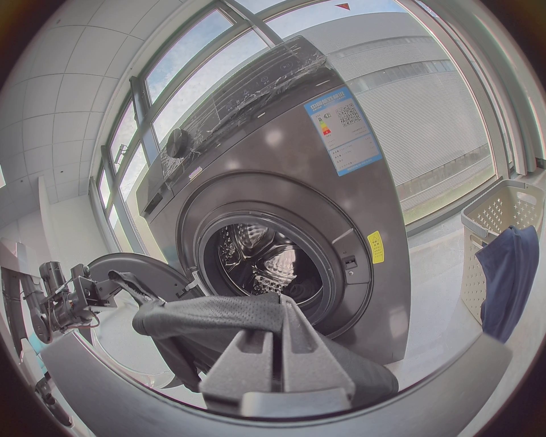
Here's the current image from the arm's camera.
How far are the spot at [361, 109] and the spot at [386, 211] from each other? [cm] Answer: That's roughly 14.0 centimetres.
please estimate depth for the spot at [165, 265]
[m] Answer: 0.329 metres, roughly.
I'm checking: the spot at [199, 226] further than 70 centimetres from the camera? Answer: nope
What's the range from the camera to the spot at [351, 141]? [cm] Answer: Roughly 16.3 centimetres from the viewpoint.
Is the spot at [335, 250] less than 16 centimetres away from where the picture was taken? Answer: nope
